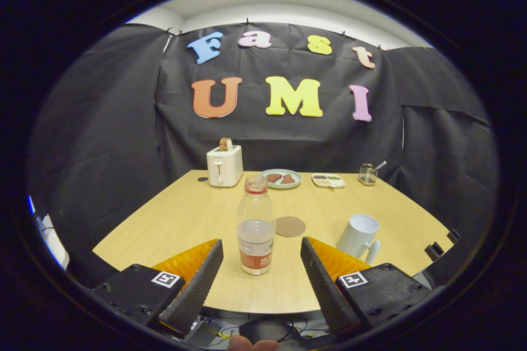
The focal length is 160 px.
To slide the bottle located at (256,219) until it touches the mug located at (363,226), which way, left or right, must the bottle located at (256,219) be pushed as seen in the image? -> Right
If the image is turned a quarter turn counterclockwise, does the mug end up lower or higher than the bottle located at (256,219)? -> Higher
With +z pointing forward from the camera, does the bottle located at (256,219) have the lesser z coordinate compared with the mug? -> Yes
